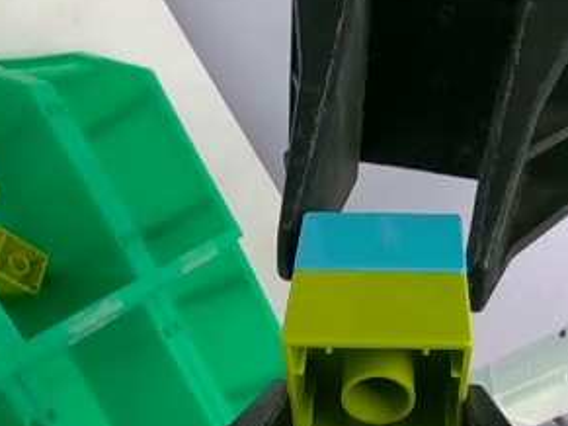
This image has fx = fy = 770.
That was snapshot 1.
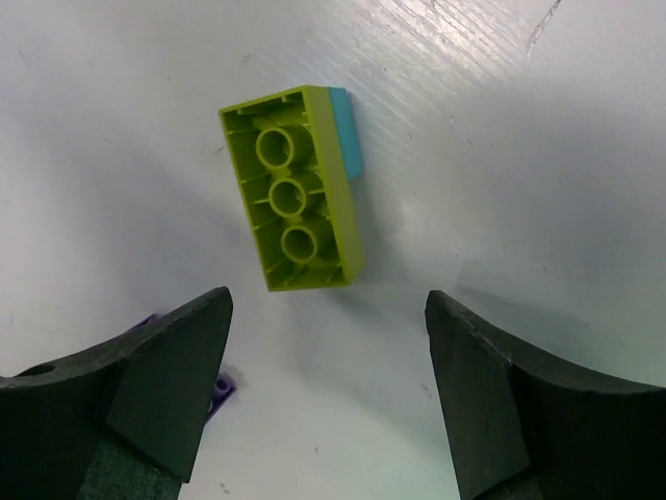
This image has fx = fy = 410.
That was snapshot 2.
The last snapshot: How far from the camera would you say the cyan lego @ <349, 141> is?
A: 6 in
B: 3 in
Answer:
A
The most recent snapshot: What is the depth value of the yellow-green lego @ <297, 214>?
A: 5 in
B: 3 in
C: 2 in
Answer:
A
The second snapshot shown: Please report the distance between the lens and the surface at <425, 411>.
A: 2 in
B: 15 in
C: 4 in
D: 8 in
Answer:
D
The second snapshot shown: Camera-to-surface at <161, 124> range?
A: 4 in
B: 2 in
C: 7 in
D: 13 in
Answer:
C
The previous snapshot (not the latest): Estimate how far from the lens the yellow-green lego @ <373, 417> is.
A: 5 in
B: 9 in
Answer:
A
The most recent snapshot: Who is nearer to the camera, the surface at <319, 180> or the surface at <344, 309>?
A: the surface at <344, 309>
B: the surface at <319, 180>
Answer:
B
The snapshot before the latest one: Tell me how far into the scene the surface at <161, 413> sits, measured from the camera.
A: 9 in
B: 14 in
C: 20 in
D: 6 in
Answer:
C
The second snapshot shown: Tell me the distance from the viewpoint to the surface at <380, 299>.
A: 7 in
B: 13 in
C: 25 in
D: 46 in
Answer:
A
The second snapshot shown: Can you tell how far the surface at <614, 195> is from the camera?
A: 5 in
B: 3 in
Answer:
A
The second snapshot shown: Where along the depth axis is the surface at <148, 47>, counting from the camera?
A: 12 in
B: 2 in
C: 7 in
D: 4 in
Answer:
C
